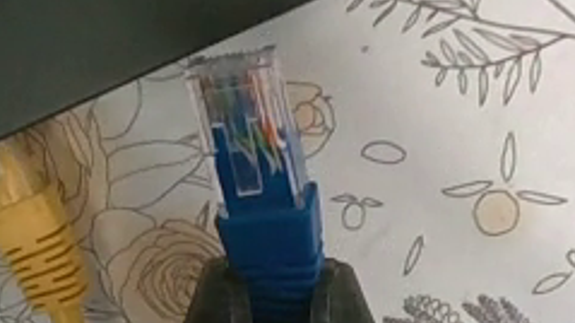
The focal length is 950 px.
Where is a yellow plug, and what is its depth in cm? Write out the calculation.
Pixel: (25, 222)
Endpoints: (22, 290), (83, 262)
Span in the image = sqrt((83 - 22)^2 + (290 - 262)^2) = 67 px
Actual span ≈ 1.2 cm
Distance = focal length * actual span / span in the image = 950 * 1.2 / 67 = 17.0 cm
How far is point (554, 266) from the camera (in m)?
0.190
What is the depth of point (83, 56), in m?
0.157
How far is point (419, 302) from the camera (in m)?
0.192
